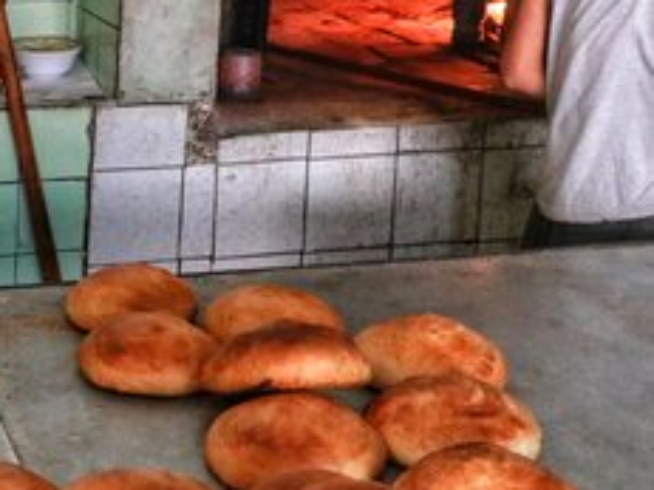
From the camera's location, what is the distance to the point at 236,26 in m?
5.45

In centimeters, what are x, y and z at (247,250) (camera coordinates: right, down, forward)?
(-21, 2, 518)

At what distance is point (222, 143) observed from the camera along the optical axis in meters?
5.04

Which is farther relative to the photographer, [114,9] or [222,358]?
[114,9]

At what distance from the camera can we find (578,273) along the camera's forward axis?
3.30 m

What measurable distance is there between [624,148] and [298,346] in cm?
180

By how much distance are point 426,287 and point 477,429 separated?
713 millimetres

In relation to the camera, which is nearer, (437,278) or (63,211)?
(437,278)

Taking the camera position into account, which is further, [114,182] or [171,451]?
[114,182]

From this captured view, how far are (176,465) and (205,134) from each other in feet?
8.60

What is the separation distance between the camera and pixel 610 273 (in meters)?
3.31

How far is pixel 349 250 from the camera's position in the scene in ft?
17.4

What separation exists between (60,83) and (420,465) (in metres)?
2.83

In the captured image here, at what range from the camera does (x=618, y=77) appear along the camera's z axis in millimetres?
4201

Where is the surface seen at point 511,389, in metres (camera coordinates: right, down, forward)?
(0.26, 0.21, 2.80)

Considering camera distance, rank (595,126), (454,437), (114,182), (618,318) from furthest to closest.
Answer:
(114,182), (595,126), (618,318), (454,437)

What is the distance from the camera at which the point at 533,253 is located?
3.40 metres

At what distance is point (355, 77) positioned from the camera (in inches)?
223

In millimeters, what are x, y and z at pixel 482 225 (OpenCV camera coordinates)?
(435, -56, 5452)

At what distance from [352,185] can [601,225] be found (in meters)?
1.09

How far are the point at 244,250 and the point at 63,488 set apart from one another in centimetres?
288

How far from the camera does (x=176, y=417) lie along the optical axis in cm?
261

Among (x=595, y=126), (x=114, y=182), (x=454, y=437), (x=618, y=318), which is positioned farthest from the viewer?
(x=114, y=182)
